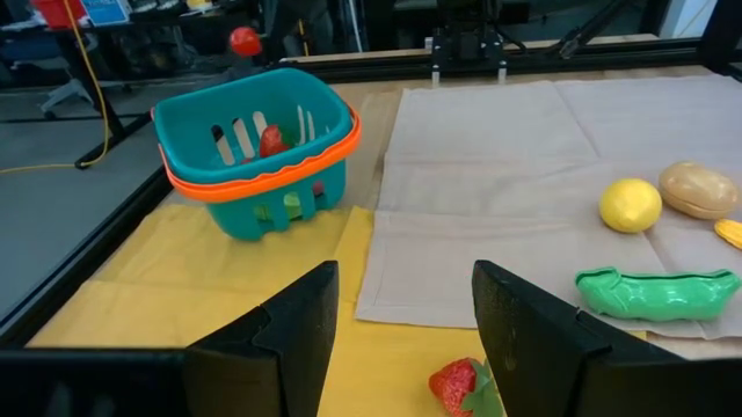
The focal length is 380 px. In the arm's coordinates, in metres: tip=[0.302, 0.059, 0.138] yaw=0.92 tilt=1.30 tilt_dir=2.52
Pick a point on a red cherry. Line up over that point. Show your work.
Red cherry: pixel (246, 44)
Spot straight below the gripper: below the image
Gap right in the image ≈ -0.122 m
Gap up in the image ≈ 0.279 m
Image right, in the arm's axes = (cos(yaw), sin(yaw)) = (cos(0.92), sin(0.92)) = (0.606, 0.796)
Image up, in the arm's axes = (-sin(yaw), cos(yaw)) = (-0.796, 0.606)
Move = gap right · image right + gap up · image up = -0.122 · (0.606, 0.796) + 0.279 · (-0.796, 0.606) = (-0.296, 0.072) m
New position = tip + move = (0.302, 0.059) + (-0.296, 0.072) = (0.006, 0.131) m
Length of the move = √((-0.296)² + 0.072²) = 0.305 m
Lined up before the move (within 0.02 m)? 0.305 ≥ 0.02, so no
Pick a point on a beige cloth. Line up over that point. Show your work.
Beige cloth: pixel (508, 154)
Spot straight below the gripper: below the image
Gap right in the image ≈ 0.129 m
Gap up in the image ≈ 0.307 m
Image right, in the arm's axes = (cos(yaw), sin(yaw)) = (cos(0.92), sin(0.92)) = (0.606, 0.796)
Image up, in the arm's axes = (-sin(yaw), cos(yaw)) = (-0.796, 0.606)
Move = gap right · image right + gap up · image up = 0.129 · (0.606, 0.796) + 0.307 · (-0.796, 0.606) = (-0.166, 0.289) m
New position = tip + move = (0.302, 0.059) + (-0.166, 0.289) = (0.136, 0.348) m
Length of the move = √((-0.166)² + 0.289²) = 0.333 m
Lined up before the move (within 0.02 m)? 0.333 ≥ 0.02, so no
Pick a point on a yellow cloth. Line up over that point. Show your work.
Yellow cloth: pixel (183, 278)
Spot straight below the gripper: below the image
Gap right in the image ≈ -0.192 m
Gap up in the image ≈ 0.153 m
Image right, in the arm's axes = (cos(yaw), sin(yaw)) = (cos(0.92), sin(0.92)) = (0.606, 0.796)
Image up, in the arm's axes = (-sin(yaw), cos(yaw)) = (-0.796, 0.606)
Move = gap right · image right + gap up · image up = -0.192 · (0.606, 0.796) + 0.153 · (-0.796, 0.606) = (-0.238, -0.060) m
New position = tip + move = (0.302, 0.059) + (-0.238, -0.060) = (0.064, -0.001) m
Length of the move = √((-0.238)² + (-0.060)²) = 0.245 m
Lined up before the move (within 0.02 m)? 0.245 ≥ 0.02, so no
